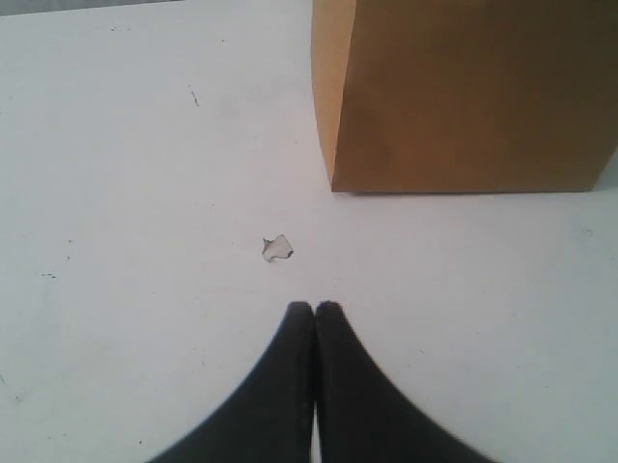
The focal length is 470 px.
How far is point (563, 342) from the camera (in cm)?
28.4
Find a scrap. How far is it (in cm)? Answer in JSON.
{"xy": [277, 247], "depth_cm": 33.9}
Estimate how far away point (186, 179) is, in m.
0.398
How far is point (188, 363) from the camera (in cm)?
27.1
